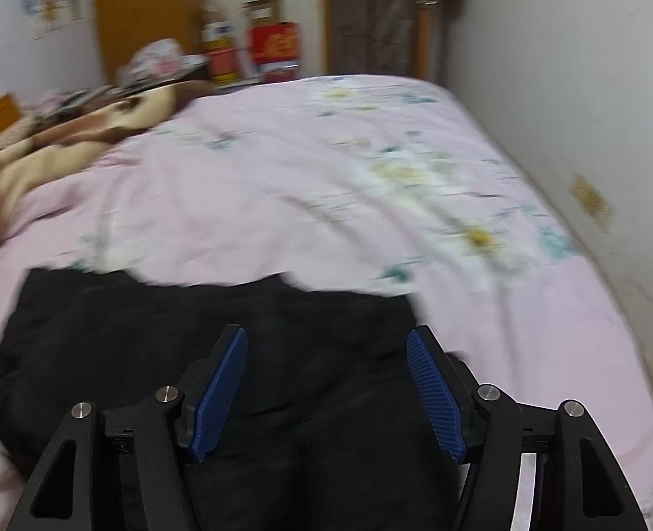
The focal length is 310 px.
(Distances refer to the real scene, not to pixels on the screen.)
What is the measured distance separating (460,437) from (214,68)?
2615mm

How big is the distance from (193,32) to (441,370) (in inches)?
100.48

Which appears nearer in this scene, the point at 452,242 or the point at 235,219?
the point at 452,242

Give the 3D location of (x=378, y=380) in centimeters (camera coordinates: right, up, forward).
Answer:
(4.3, -9.6, 24.5)

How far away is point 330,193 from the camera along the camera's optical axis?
50.2 cm

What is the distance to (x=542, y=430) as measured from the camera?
6.0 cm

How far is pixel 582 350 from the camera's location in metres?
0.249

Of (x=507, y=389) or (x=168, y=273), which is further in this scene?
(x=168, y=273)

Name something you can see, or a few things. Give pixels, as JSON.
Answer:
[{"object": "jacket", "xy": [175, 343]}]

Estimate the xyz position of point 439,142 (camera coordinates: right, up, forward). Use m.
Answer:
(0.223, 0.240, 0.555)

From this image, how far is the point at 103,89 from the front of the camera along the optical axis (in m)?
1.261

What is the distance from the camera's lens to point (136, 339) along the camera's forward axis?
24.3 centimetres

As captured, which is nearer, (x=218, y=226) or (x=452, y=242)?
(x=452, y=242)

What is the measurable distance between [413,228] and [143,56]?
2.040m

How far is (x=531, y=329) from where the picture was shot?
0.275 m

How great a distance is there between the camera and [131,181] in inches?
23.23

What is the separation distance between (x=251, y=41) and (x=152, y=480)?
2.722 metres

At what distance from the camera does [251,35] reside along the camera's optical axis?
1.947 m
